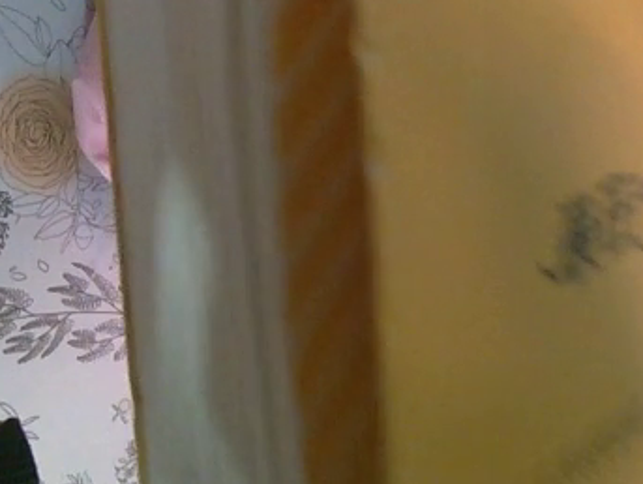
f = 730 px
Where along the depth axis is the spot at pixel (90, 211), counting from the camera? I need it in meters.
0.281
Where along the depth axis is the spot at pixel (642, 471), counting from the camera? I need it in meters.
0.111
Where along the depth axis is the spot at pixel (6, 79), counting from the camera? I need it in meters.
0.246
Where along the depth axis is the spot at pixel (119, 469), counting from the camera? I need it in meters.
0.301
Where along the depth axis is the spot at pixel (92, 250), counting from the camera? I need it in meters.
0.283
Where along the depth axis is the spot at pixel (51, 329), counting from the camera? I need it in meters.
0.269
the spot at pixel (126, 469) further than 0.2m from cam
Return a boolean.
True
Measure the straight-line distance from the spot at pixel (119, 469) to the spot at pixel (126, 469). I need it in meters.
0.004
